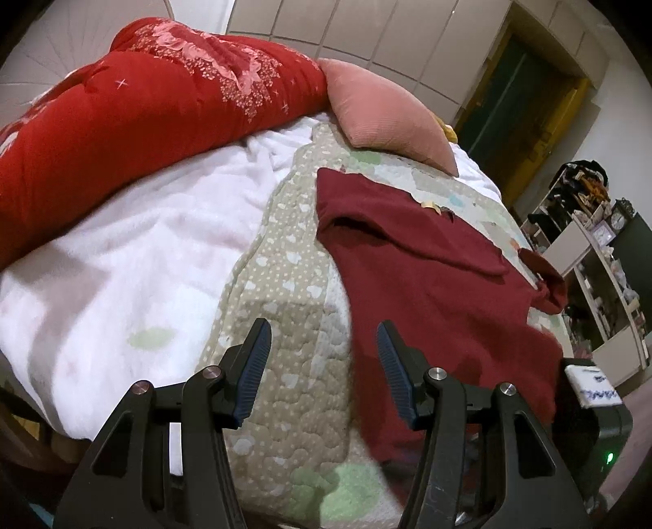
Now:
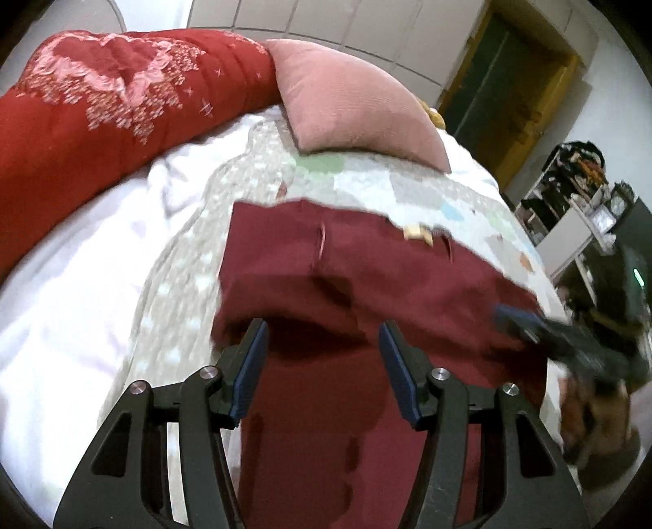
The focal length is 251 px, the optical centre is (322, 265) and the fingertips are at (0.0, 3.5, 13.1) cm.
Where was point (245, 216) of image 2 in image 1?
[329, 176]
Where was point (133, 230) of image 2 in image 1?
[247, 174]
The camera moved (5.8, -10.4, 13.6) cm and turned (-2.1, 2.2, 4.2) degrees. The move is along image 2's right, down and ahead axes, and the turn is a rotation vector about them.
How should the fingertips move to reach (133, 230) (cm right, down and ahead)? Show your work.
In image 1: (247, 174)
Lens distortion: too large to triangulate
Depth ≈ 20.2 cm
Right of the camera ≈ -19.5 cm
Down from the camera ≈ -3.6 cm
From the fingertips = (right, down, depth) - fingertips = (-19.5, -3.6, 20.2) - (0.0, 3.5, 13.1) = (-19.5, -7.1, 7.1) cm
Between the fingers? no
